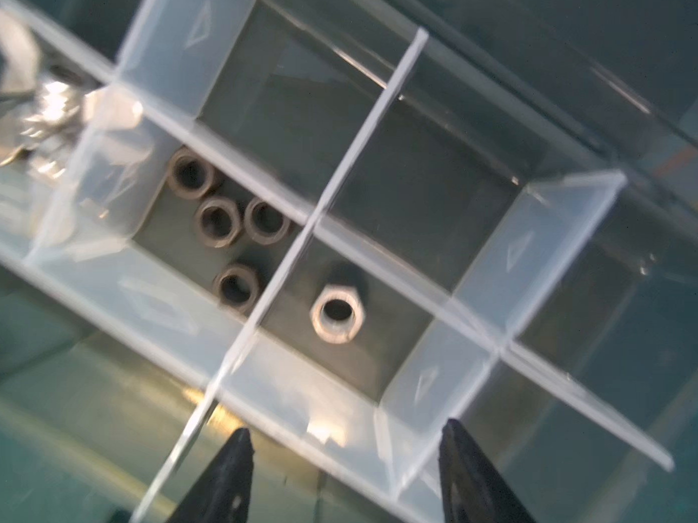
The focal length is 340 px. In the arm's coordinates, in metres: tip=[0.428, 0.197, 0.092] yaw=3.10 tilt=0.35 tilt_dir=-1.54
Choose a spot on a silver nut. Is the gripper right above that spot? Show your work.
Silver nut: pixel (337, 314)
Going straight down, the gripper lands at: (336, 356)
Error right in the picture ~ 0.000 m
Error up in the picture ~ 0.022 m
Picture right, in the arm's axes = (cos(yaw), sin(yaw)) = (cos(3.10), sin(3.10)) = (-0.999, 0.042)
Picture up, in the arm's axes = (-sin(yaw), cos(yaw)) = (-0.042, -0.999)
Move = error right * picture right + error up * picture up = 0.000 * (-0.999, 0.042) + 0.022 * (-0.042, -0.999) = (-0.001, -0.022) m
Goal = tip + move = (0.428, 0.197) + (-0.001, -0.022) = (0.427, 0.175) m
Distance to move = sqrt((-0.001)**2 + (-0.022)**2) = 0.022 m
Lined up (within 0.02 m)? 0.022 >= 0.02, so no
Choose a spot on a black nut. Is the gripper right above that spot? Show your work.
Black nut: pixel (194, 177)
Going straight down, the gripper lands at: (336, 356)
Error right in the picture ~ -0.067 m
Error up in the picture ~ 0.081 m
Picture right, in the arm's axes = (cos(yaw), sin(yaw)) = (cos(3.10), sin(3.10)) = (-0.999, 0.042)
Picture up, in the arm's axes = (-sin(yaw), cos(yaw)) = (-0.042, -0.999)
Move = error right * picture right + error up * picture up = -0.067 * (-0.999, 0.042) + 0.081 * (-0.042, -0.999) = (0.064, -0.084) m
Goal = tip + move = (0.428, 0.197) + (0.064, -0.084) = (0.492, 0.113) m
Distance to move = sqrt(0.064**2 + (-0.084)**2) = 0.106 m
Lined up (within 0.02 m)? 0.106 >= 0.02, so no
